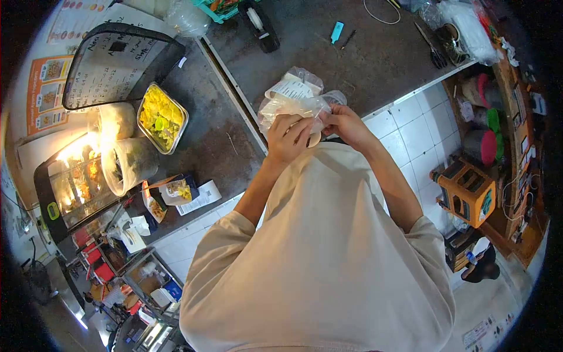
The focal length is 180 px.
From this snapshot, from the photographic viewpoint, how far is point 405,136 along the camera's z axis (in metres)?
1.18

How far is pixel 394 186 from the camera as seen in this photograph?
315mm

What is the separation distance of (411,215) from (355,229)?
183mm

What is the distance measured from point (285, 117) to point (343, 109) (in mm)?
116

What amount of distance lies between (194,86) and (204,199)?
45.0cm

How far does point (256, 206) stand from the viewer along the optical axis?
41.2 cm

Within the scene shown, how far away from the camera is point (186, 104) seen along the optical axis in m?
0.60

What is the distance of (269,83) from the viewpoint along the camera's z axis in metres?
0.54

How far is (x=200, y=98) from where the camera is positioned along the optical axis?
57.5cm

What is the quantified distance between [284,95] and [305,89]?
0.07 metres

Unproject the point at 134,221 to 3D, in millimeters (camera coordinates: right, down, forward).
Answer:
(-895, 294, 833)

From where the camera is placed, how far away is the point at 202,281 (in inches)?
9.15

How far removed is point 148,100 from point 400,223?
3.042 feet

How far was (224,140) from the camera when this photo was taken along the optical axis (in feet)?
2.00

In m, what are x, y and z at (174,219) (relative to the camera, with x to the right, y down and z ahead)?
(-0.521, 0.227, 0.781)

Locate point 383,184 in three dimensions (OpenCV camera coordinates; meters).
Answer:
(0.217, 0.021, 0.330)

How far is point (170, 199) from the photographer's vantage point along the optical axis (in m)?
0.69
